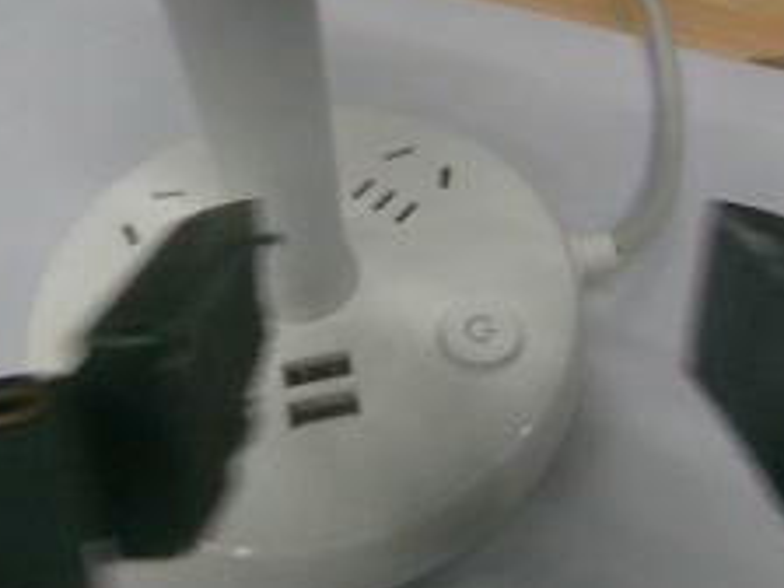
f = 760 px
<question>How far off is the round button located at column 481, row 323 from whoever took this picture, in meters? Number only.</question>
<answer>0.15</answer>
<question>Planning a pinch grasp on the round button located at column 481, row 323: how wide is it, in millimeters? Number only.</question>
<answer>15</answer>
